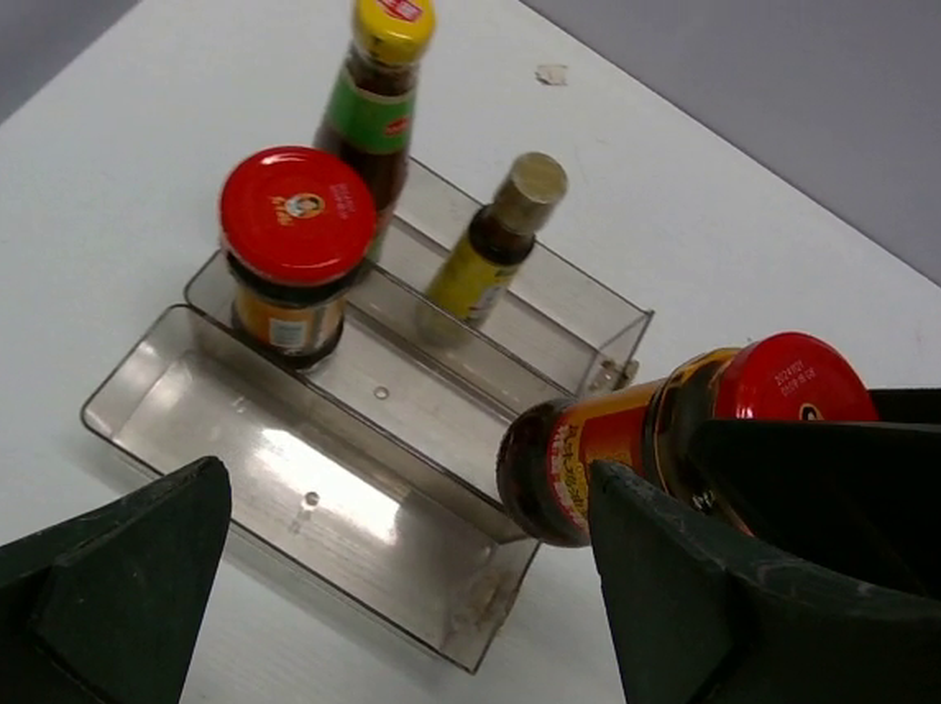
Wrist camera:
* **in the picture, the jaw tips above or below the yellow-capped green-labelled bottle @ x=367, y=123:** below
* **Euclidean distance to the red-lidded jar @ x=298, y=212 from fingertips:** 16.6 cm
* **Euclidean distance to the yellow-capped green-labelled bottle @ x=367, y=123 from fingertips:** 19.9 cm
